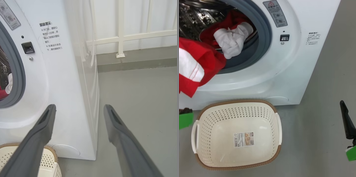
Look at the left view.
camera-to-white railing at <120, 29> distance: 1069 mm
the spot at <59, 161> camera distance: 496 mm
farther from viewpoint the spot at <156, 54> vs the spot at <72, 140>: The spot at <156, 54>
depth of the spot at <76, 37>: 245 mm
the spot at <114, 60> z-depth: 1132 mm
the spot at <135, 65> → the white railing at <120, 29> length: 323 mm
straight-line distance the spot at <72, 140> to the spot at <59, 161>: 191 mm
